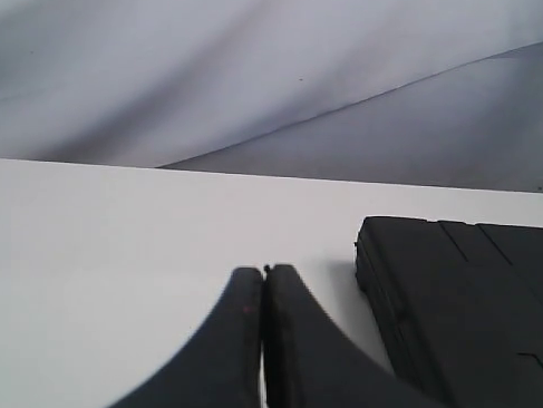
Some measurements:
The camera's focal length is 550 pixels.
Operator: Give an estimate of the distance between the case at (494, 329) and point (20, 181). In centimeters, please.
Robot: Best guess: 52.8 cm.
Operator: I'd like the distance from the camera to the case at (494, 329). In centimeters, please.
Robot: I'd say 39.4 cm.
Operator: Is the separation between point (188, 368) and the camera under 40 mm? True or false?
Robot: false
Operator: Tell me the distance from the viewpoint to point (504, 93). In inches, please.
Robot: I'd estimate 39.4 in.
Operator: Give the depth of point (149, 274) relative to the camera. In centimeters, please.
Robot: I'd estimate 50.3 cm.
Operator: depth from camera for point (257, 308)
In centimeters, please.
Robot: Close to 9.6 cm.
